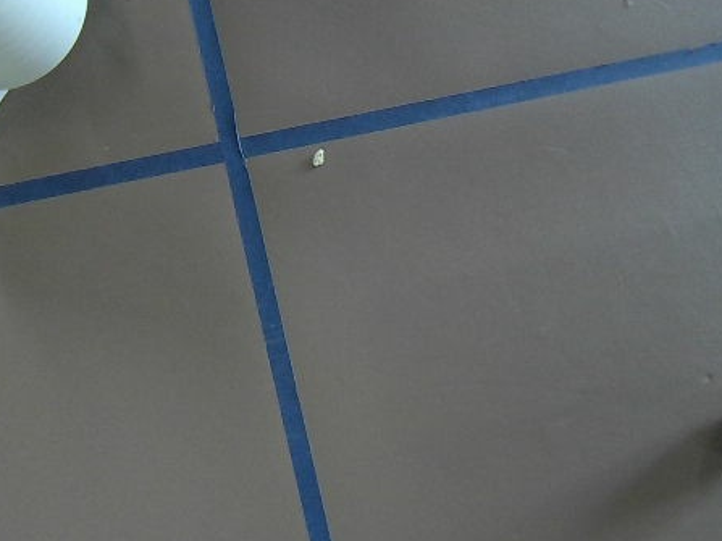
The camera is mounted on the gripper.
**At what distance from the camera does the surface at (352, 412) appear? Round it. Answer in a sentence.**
I'd say 14 inches.

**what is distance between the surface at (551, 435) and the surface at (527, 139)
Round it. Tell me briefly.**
6 inches

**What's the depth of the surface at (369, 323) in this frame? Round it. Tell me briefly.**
Estimated at 14 inches.

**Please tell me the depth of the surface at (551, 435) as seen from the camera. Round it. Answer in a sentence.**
That's 14 inches.

